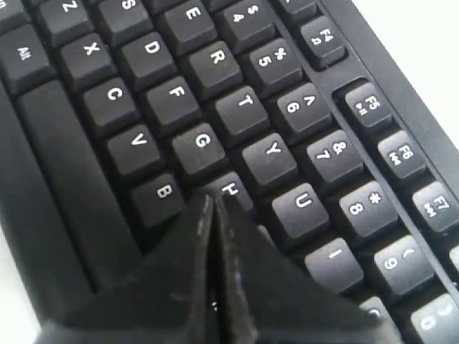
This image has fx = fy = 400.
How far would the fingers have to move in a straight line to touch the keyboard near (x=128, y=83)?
62 millimetres
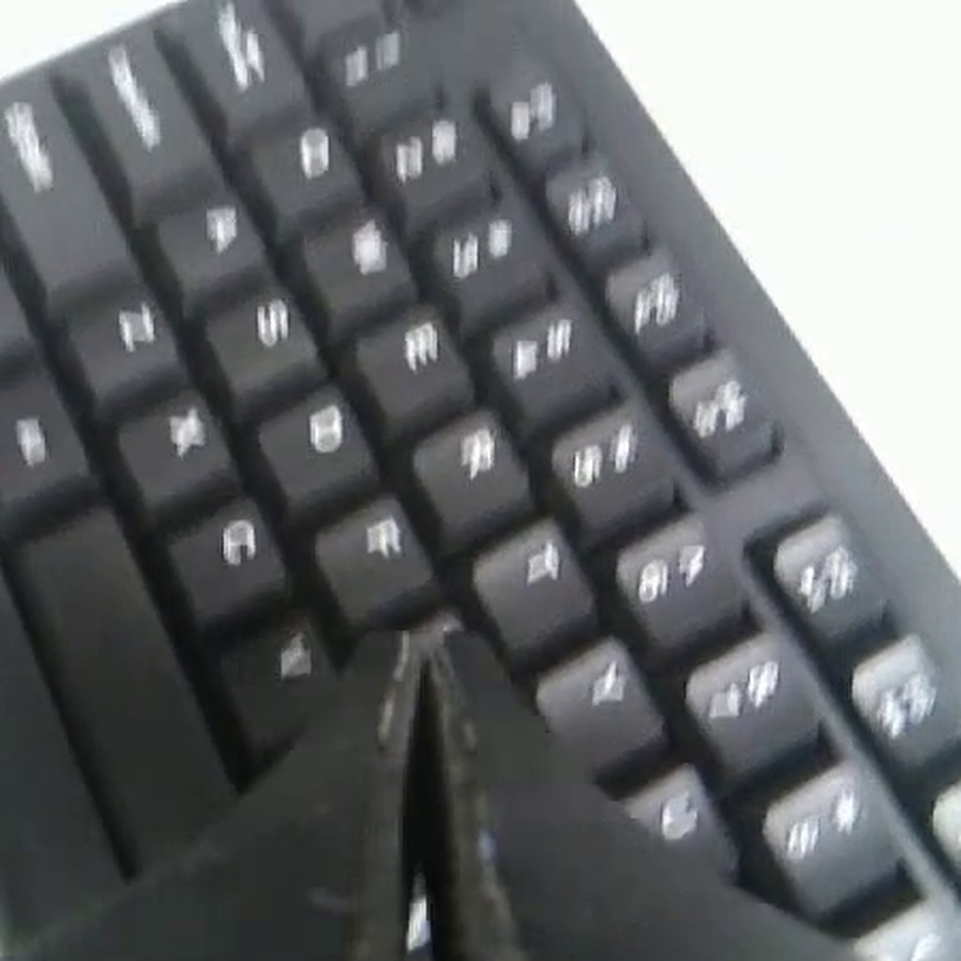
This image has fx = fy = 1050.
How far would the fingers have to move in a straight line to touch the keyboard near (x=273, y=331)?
73 millimetres
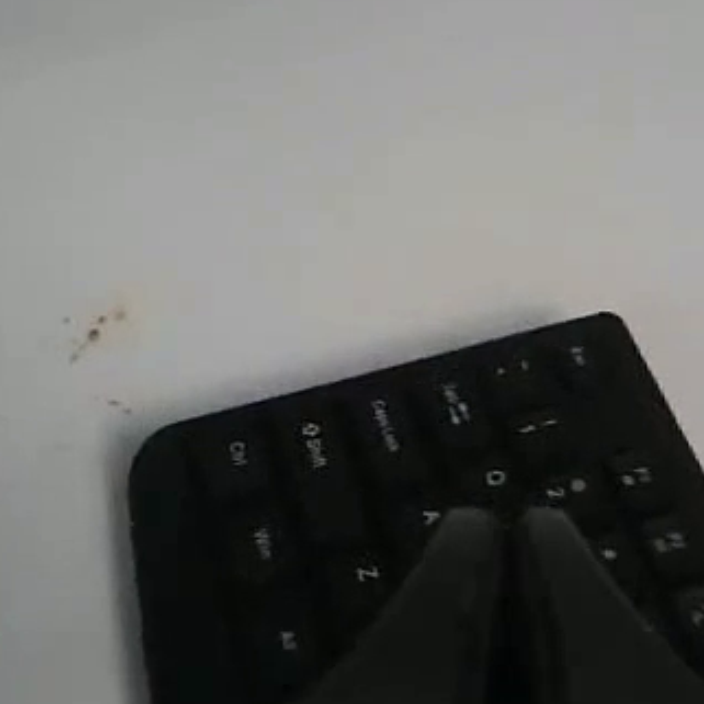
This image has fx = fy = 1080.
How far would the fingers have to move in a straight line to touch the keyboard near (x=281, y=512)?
153 millimetres
